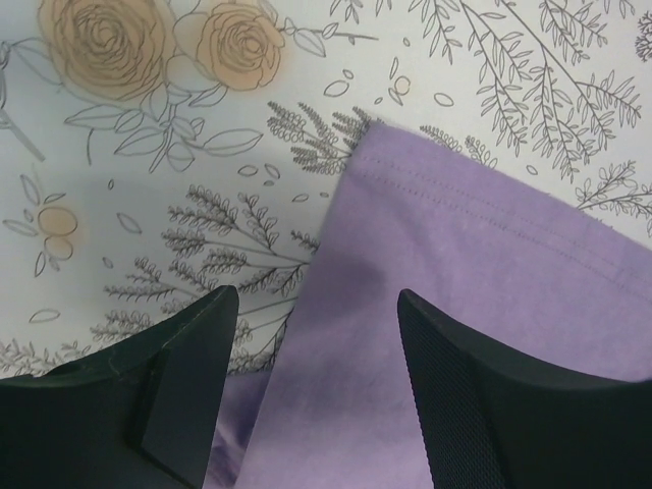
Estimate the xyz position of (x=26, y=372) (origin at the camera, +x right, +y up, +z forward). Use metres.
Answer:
(-0.116, -0.050, 0.158)

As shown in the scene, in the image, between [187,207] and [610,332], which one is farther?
[610,332]

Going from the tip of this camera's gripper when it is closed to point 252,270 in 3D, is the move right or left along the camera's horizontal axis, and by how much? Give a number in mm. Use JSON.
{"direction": "left", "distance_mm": 24}

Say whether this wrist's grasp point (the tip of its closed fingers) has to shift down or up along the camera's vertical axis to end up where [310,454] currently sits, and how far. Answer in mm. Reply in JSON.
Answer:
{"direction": "down", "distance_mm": 66}

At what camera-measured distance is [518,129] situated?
0.151 m

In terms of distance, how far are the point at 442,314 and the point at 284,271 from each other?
6.6cm

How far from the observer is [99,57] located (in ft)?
0.411

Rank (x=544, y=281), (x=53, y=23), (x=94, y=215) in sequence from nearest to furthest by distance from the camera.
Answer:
(x=53, y=23) < (x=94, y=215) < (x=544, y=281)

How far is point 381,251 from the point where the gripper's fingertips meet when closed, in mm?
33

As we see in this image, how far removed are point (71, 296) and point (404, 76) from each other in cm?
14.7

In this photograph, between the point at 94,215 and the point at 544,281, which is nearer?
the point at 94,215

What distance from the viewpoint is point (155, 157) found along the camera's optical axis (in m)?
0.137

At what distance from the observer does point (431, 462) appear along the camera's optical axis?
104 mm

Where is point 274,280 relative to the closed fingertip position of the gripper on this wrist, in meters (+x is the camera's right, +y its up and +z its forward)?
(-0.016, 0.005, 0.009)

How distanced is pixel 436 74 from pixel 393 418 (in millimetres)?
136

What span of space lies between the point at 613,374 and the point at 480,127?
148 millimetres

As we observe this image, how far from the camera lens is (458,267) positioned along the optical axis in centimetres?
16.7

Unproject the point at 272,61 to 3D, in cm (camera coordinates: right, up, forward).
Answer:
(-1.5, 6.2, 13.2)

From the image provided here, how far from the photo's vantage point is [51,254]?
0.144 m

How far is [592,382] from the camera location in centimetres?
6.5

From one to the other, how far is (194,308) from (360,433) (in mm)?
92

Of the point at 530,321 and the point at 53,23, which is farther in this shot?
the point at 530,321

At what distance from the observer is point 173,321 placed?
106 mm

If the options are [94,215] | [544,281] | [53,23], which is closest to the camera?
[53,23]

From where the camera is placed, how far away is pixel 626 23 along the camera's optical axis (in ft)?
0.468

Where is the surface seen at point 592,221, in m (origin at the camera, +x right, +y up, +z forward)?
(0.117, 0.011, 0.168)

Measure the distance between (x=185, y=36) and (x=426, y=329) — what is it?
11.6 centimetres
